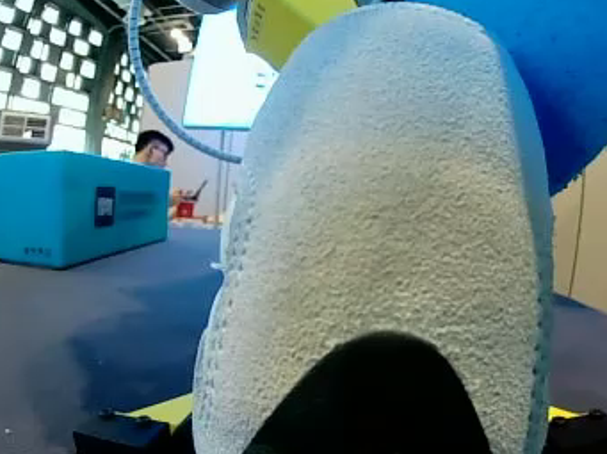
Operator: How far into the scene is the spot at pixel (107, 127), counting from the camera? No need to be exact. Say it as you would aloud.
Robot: Seventeen feet
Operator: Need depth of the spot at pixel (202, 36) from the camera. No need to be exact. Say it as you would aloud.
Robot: Six feet
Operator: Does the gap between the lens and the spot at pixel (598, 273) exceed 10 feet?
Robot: No
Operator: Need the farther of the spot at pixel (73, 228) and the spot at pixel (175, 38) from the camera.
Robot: The spot at pixel (175, 38)
